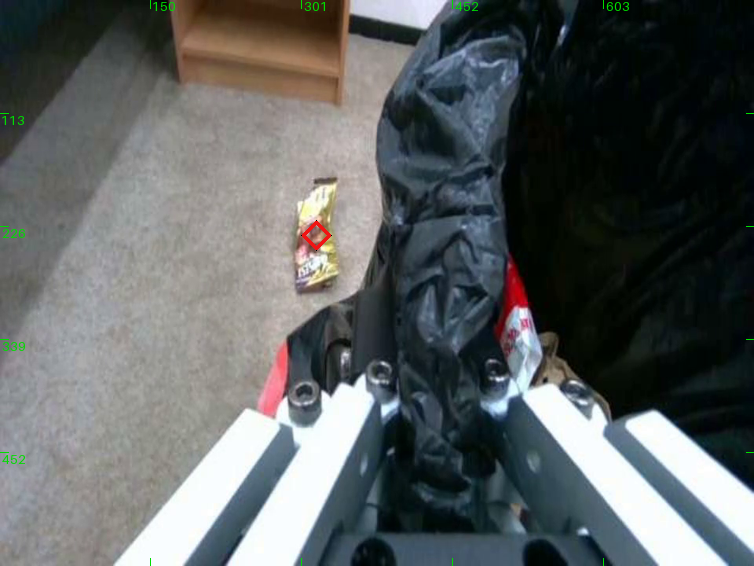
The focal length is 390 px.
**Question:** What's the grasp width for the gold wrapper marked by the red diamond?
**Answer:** 69 mm

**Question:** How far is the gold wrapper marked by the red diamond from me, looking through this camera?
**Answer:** 679 mm

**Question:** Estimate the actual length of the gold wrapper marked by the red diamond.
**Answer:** 186 mm

